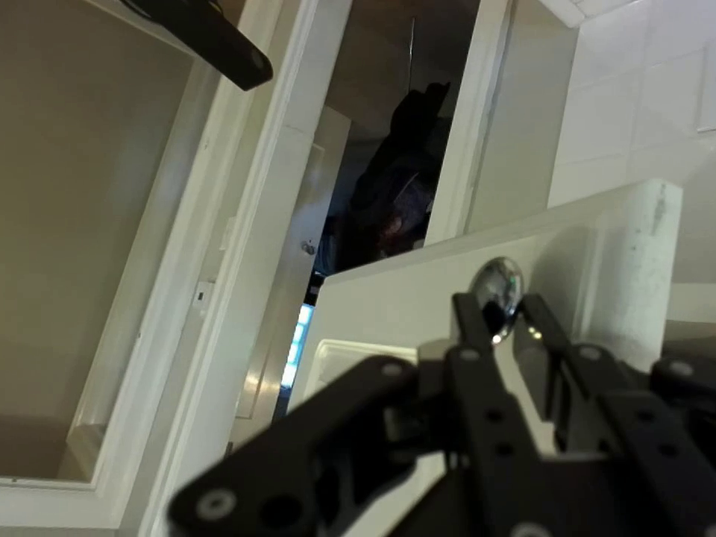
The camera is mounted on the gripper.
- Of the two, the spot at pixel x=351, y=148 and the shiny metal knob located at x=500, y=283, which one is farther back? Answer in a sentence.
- Given the spot at pixel x=351, y=148 and the shiny metal knob located at x=500, y=283, the farther one from the lens is the spot at pixel x=351, y=148.
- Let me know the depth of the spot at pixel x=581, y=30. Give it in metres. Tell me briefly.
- The spot at pixel x=581, y=30 sits 0.777m from the camera.
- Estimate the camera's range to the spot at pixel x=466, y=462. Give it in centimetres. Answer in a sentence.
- Seen from the camera, the spot at pixel x=466, y=462 lies at a depth of 8.8cm.
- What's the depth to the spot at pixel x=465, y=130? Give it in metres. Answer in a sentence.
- In camera coordinates, the spot at pixel x=465, y=130 has a depth of 0.918m.
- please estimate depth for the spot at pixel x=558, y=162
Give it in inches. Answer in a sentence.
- In camera coordinates, the spot at pixel x=558, y=162 has a depth of 29.0in.
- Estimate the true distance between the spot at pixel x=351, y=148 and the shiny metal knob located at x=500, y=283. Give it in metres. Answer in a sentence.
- The spot at pixel x=351, y=148 and the shiny metal knob located at x=500, y=283 sit about 3.502m from each other.
